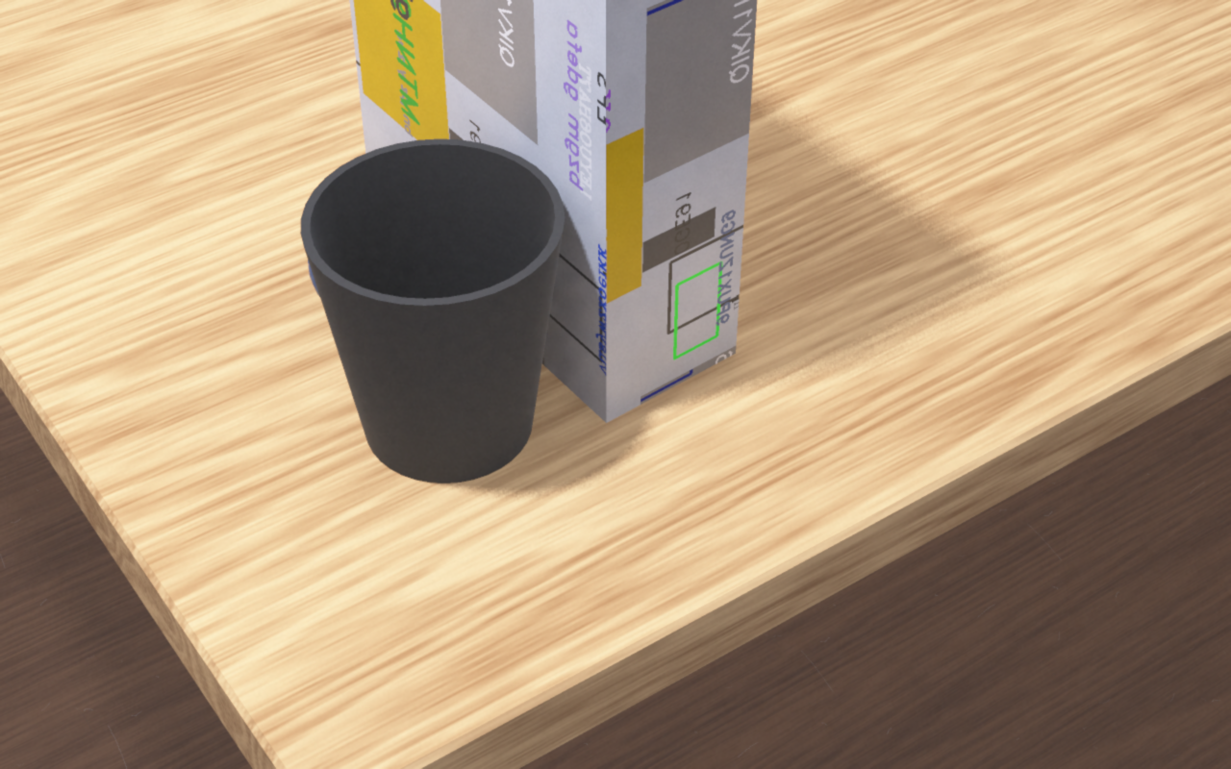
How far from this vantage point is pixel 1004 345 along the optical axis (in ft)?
2.29

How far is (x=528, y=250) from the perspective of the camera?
0.64 meters

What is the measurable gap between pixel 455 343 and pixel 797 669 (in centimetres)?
112.9

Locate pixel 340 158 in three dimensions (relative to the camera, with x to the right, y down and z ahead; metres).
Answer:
(-0.108, -0.089, 0.774)

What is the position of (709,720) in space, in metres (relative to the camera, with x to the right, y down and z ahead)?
(0.078, 0.279, 1.635)

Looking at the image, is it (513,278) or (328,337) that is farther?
(328,337)

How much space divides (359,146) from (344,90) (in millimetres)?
39

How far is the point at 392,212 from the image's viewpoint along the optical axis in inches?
25.33

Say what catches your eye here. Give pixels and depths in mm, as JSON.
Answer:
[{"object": "cup", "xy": [448, 353], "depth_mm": 595}]

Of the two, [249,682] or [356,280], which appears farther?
[356,280]

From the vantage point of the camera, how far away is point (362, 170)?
0.63m

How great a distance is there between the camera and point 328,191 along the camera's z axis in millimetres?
618

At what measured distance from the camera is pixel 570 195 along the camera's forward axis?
0.62 meters

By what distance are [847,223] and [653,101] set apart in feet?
0.58

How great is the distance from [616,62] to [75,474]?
0.24 m

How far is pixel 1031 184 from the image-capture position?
2.504ft

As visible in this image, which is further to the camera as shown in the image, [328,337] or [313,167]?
[313,167]

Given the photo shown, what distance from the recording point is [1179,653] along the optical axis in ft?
5.54
